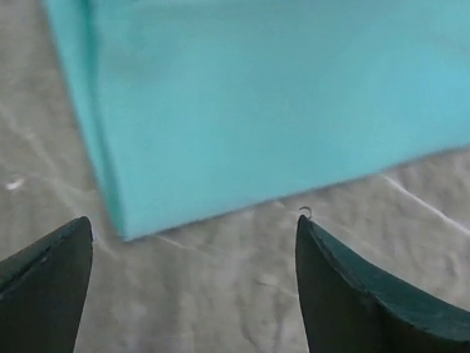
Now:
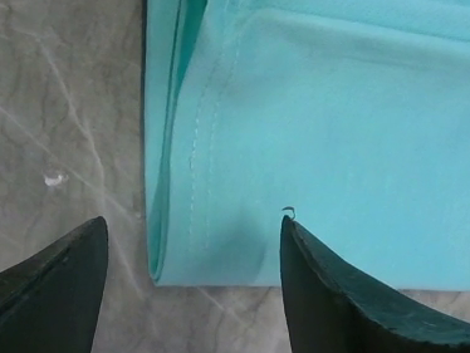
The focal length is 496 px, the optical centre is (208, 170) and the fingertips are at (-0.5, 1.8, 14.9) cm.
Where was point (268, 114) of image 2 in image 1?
[172, 80]
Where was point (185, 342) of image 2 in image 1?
[163, 284]
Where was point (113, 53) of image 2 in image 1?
[32, 67]
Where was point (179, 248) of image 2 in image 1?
[134, 207]
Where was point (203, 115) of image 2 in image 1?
[121, 95]
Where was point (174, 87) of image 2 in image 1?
[91, 80]
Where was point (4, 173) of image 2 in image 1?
out of view
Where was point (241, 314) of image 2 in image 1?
[202, 248]
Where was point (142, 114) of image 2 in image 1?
[72, 109]
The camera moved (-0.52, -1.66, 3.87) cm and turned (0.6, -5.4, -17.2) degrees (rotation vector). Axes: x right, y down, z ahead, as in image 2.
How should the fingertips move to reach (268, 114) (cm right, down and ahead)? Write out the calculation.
In image 1: (172, 80)
Lens distortion: small
With the camera's turn undone = (172, 80) rotated by (-0.6, 5.4, 17.2) degrees = (246, 86)
Parallax in y = 86 - 114 = -28 px
Pixels from centre = 86 - 170 = -84 px
Depth = (focal length * move down - pixels from centre * move ahead) / parallax = (496 * (-1.66) - (-84) * 3.87) / (-28) = (-823.36 - (-325.08)) / (-28) = -498.28 / (-28) = 17.8 cm
Right of the camera = (x - centre x) * depth / focal length = (268 - 208) * 17.8 / 496 = 2.2 cm
Down from the camera = (y - centre y) * depth / focal length = (114 - 170) * 17.8 / 496 = -2.0 cm
Offset = (right, down, depth) - fingertips = (2.2, -2.0, 17.8) - (-0.5, 1.8, 14.9) = (2.7, -3.8, 2.9) cm
Would closing now pinch that exact spot? no
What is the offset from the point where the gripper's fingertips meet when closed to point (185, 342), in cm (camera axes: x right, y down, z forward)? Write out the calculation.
In image 1: (163, 284)
Lens distortion: small
With the camera's turn undone = (163, 284) rotated by (-0.6, 5.4, 17.2) degrees = (177, 277)
Parallax in y = 277 - 342 = -65 px
Pixels from centre = 277 - 170 = 107 px
Depth = (focal length * move down - pixels from centre * move ahead) / parallax = (496 * (-1.66) - 107 * 3.87) / (-65) = (-823.36 - 414.09) / (-65) = -1237.45 / (-65) = 19.0 cm
Right of the camera = (x - centre x) * depth / focal length = (185 - 208) * 19.0 / 496 = -0.9 cm
Down from the camera = (y - centre y) * depth / focal length = (342 - 170) * 19.0 / 496 = 6.6 cm
Offset = (right, down, depth) - fingertips = (-0.9, 6.6, 19.0) - (-0.5, 1.8, 14.9) = (-0.4, 4.8, 4.1) cm
Would closing now pinch that exact spot? no
